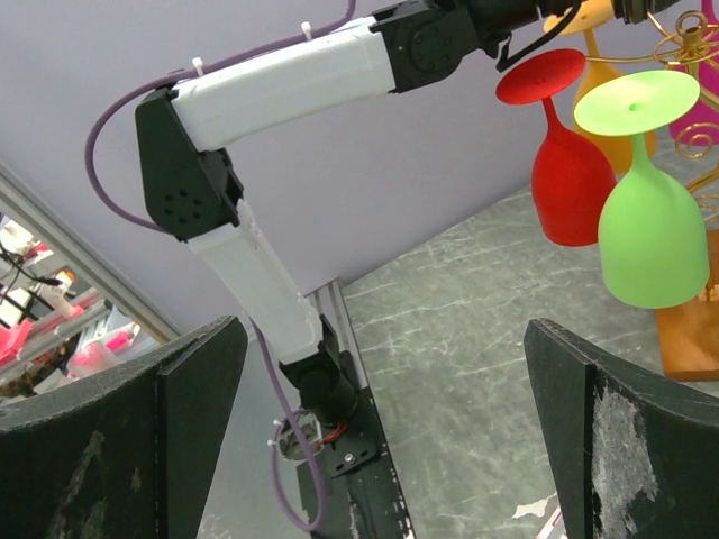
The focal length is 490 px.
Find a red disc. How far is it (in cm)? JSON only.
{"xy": [538, 79], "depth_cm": 39.7}
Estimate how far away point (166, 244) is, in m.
0.78
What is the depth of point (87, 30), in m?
0.61
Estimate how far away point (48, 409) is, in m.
0.08
